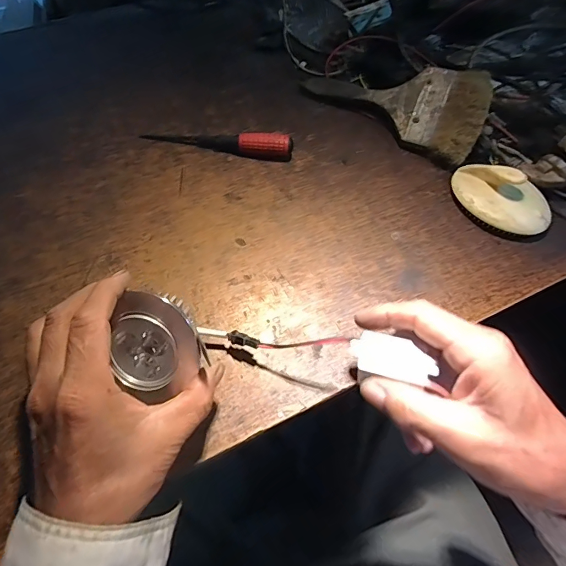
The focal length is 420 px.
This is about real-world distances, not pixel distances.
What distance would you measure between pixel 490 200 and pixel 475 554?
372 mm

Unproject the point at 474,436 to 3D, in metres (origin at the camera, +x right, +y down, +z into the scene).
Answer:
(0.103, 0.081, 0.253)

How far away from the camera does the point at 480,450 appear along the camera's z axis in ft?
0.83

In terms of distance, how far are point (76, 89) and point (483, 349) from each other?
1.734ft

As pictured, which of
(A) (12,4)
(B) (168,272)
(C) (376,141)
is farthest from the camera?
(A) (12,4)

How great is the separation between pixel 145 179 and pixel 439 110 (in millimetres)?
323

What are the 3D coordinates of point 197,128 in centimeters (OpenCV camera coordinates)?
(-9.8, -17.7, 44.6)

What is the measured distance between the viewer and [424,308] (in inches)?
11.15

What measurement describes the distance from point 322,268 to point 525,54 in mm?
417

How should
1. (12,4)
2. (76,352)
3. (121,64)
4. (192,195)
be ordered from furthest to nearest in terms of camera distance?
1. (12,4)
2. (121,64)
3. (192,195)
4. (76,352)

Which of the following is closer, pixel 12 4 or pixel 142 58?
pixel 142 58

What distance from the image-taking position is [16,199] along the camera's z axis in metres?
0.38

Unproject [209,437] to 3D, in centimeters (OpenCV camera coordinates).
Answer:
(-5.4, 10.7, 31.1)

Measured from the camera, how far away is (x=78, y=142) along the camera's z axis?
0.43m

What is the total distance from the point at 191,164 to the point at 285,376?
0.24 m

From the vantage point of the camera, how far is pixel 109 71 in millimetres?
511

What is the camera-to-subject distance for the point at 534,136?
0.46 metres

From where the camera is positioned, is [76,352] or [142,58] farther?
[142,58]

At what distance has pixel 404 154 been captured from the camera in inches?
18.19

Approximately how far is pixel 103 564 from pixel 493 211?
405mm

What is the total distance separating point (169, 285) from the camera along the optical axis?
1.181 ft

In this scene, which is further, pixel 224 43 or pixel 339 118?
pixel 224 43

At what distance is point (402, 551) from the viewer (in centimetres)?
50.3
